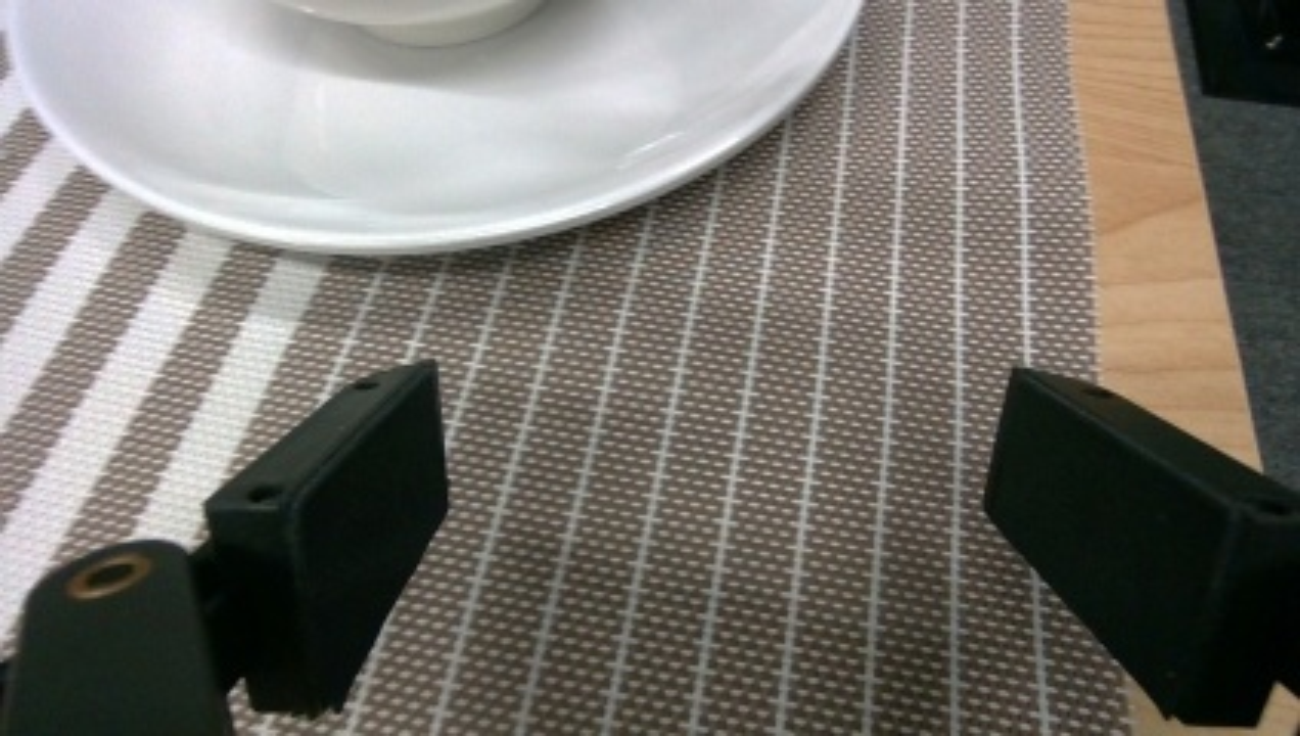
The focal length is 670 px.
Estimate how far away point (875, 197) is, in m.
0.14
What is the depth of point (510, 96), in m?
0.15
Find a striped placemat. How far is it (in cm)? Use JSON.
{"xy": [737, 507], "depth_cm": 11.4}
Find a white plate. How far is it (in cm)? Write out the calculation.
Pixel: (461, 151)
Edge pixels: (47, 127), (768, 127)
Span in the image = 768 - 47 = 721 px
True span ≈ 14.2 cm
Distance = focal length · true span / span in the image = 670 · 14.2 / 721 = 13.2 cm
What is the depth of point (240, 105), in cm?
15.1
